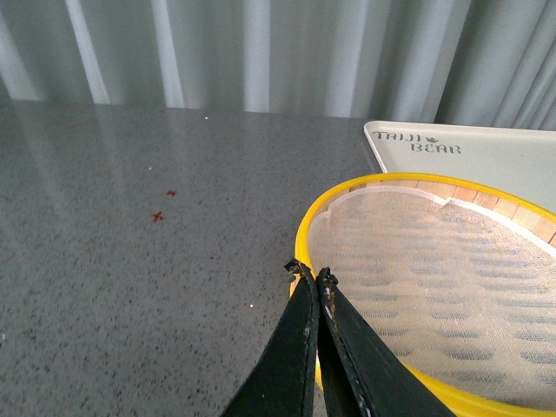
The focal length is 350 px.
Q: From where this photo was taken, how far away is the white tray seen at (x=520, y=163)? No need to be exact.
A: It's 526 mm away.
